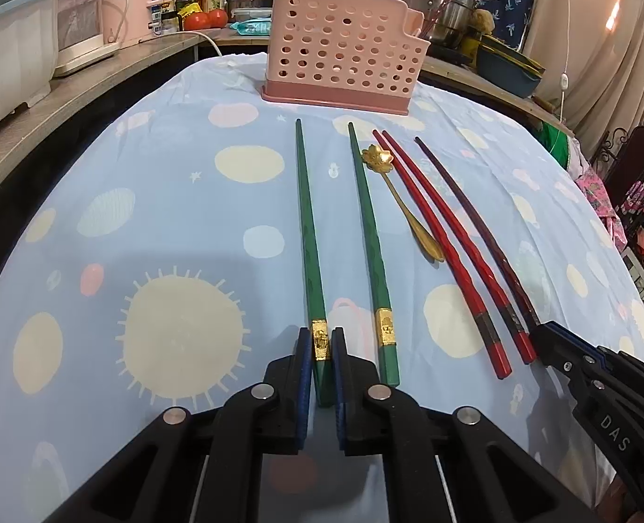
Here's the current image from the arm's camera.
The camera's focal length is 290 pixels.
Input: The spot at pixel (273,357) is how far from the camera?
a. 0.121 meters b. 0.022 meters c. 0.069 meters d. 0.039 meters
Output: a. 0.121 meters
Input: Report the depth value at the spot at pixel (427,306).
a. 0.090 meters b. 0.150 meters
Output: b. 0.150 meters
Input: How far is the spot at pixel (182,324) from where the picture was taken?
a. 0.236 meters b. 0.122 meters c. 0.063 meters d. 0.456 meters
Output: b. 0.122 meters
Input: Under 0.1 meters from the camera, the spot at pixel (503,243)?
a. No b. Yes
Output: a. No
